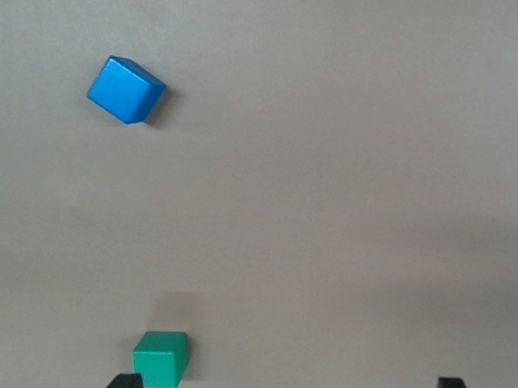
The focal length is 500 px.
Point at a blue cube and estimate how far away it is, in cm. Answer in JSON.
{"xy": [126, 90], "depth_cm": 49.4}
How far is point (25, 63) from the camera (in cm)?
53.3
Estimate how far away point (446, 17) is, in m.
0.534
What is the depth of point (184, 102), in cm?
54.7
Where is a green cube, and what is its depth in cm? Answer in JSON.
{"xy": [161, 359], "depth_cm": 57.0}
